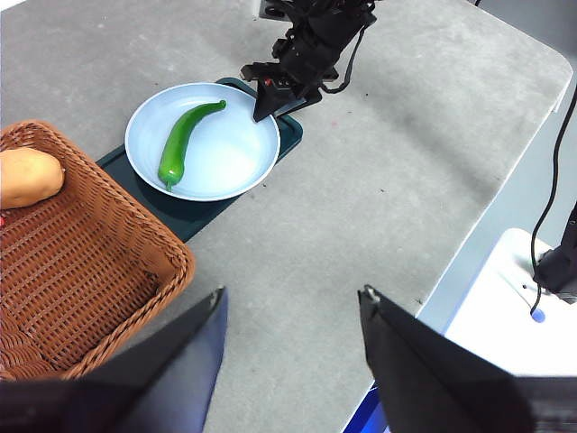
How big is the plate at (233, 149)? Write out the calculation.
True span: about 20.3 cm
Edges: (124, 142), (279, 142)
Span in pixels = 279 - 124 = 155 px
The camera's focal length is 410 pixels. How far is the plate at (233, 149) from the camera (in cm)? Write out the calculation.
Distance from the camera = focal length * true span / span in pixels = 410 * 20.3 / 155 = 53.7 cm
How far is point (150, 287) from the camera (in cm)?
45.6
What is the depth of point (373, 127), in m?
0.637
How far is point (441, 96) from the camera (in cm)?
69.0
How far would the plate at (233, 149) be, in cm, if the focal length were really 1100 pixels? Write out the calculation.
Distance from the camera = focal length * true span / span in pixels = 1100 * 20.3 / 155 = 144.1 cm
